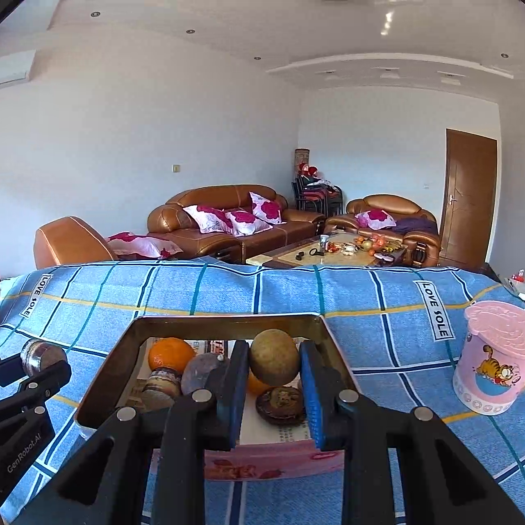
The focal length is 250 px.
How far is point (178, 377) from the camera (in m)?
0.191
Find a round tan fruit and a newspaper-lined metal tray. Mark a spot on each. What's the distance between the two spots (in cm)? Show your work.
Round tan fruit: at (274, 357), depth ≈ 10.9 cm
Newspaper-lined metal tray: at (267, 452), depth ≈ 11.7 cm
Offset in the image plane ≈ 6.1 cm
Depth offset = 11.7 − 10.9 = 0.8 cm
Total distance = √(offset in the image plane² + depth offset²) = √(6.1² + 0.8²) = 6.2 cm
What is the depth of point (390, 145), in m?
3.267
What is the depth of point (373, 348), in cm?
26.1
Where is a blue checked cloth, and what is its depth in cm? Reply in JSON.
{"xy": [374, 311], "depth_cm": 28.8}
